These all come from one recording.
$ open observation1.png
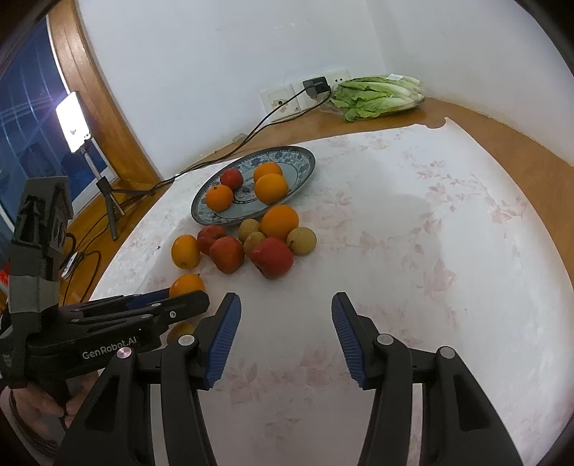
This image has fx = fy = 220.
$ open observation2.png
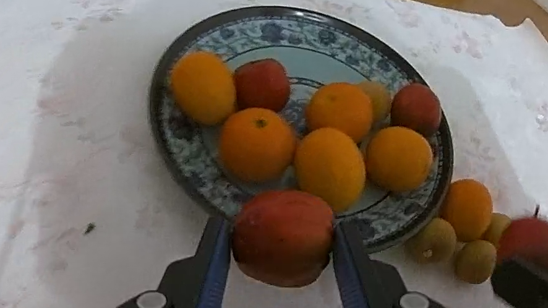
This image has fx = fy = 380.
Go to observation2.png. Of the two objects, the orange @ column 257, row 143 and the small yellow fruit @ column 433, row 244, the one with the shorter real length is the small yellow fruit.
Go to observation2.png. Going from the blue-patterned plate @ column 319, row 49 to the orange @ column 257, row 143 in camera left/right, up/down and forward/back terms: 3.7 cm left, 6.3 cm down and 9.1 cm back.
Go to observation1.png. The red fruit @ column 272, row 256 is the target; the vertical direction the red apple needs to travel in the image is down.
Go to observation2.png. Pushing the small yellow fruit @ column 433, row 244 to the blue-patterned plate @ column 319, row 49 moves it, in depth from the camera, farther
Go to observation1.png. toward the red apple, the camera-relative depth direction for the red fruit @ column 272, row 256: farther
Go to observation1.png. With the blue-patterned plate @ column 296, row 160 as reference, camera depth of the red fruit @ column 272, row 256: closer.
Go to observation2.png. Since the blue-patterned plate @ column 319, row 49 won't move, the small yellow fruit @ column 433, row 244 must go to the left in the image to meet it.
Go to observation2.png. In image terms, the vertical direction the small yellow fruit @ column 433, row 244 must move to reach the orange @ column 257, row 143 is up.
